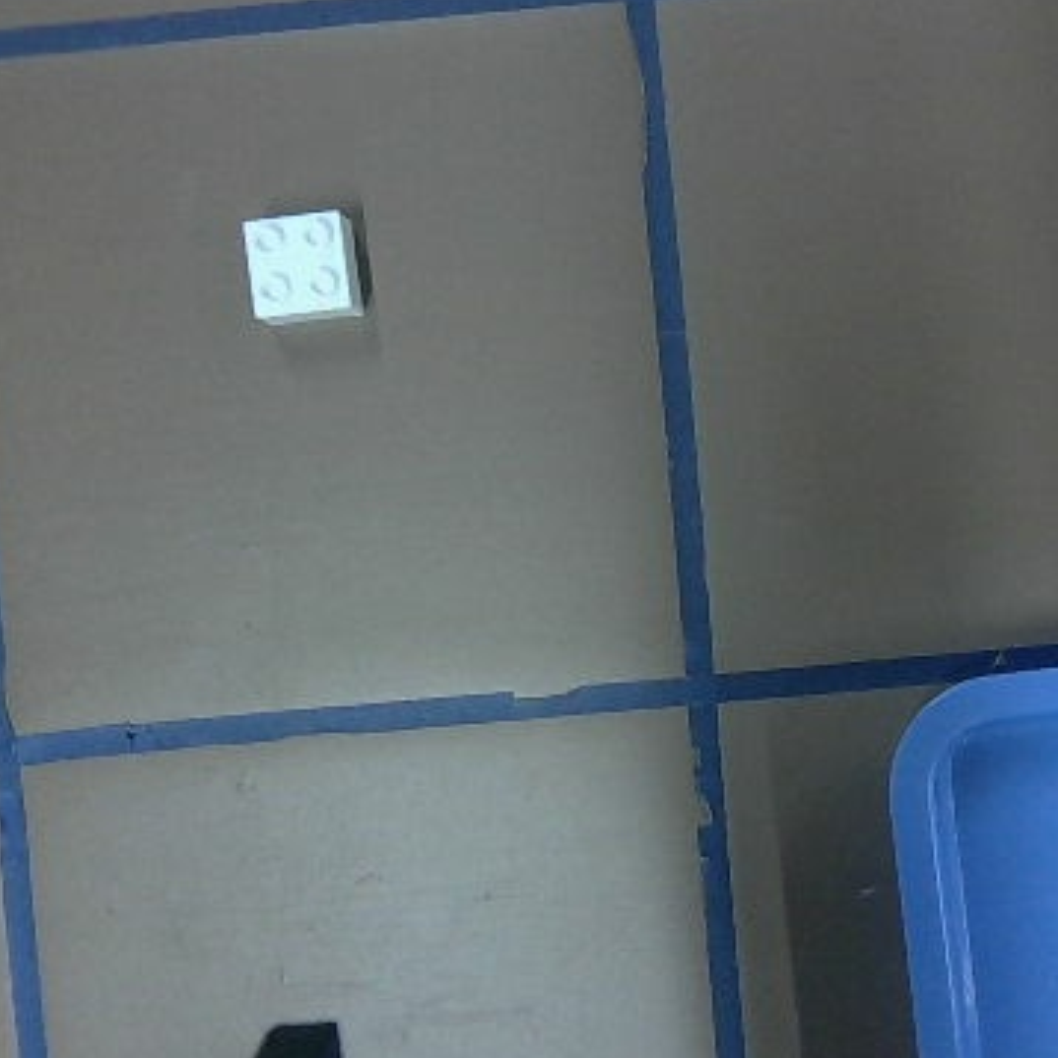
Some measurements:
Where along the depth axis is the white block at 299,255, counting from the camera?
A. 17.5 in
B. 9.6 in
A
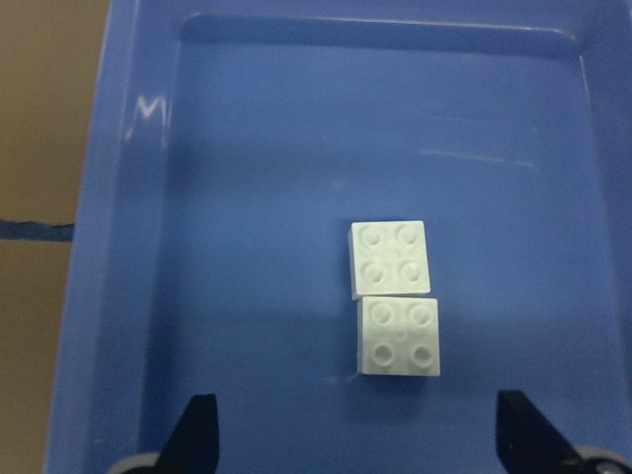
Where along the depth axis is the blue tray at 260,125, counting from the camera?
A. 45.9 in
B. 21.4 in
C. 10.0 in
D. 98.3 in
C
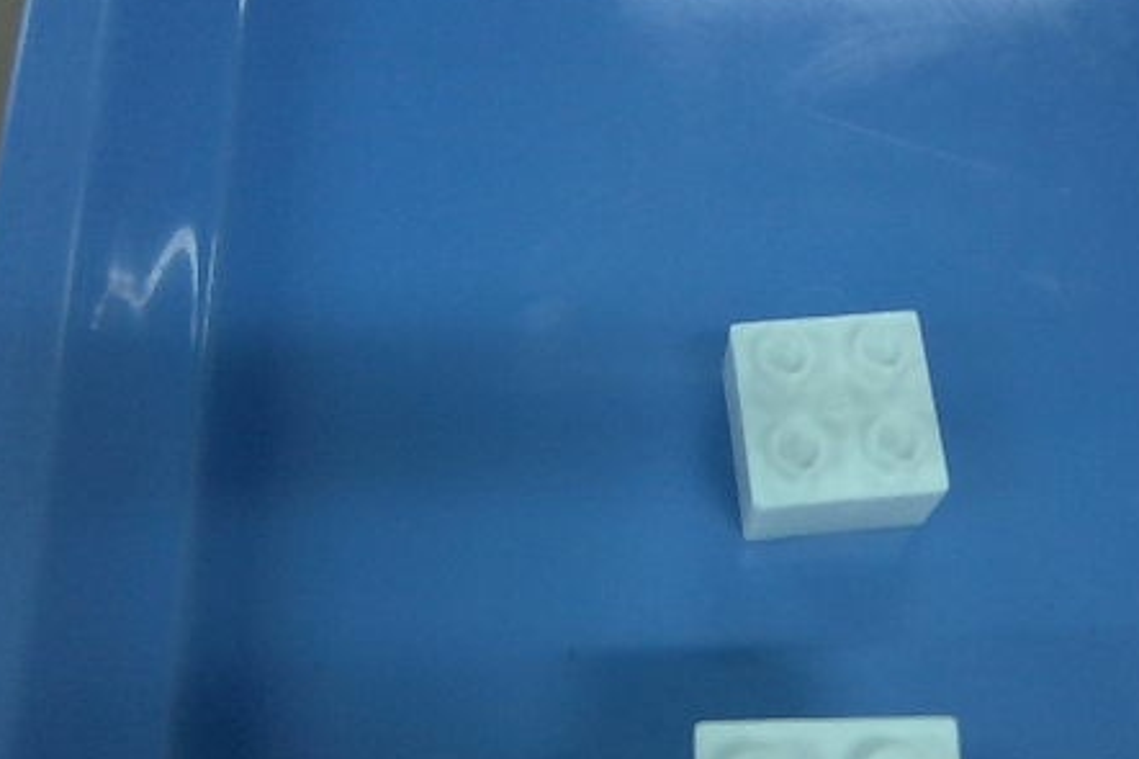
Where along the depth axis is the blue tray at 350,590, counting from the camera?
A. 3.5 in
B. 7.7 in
B
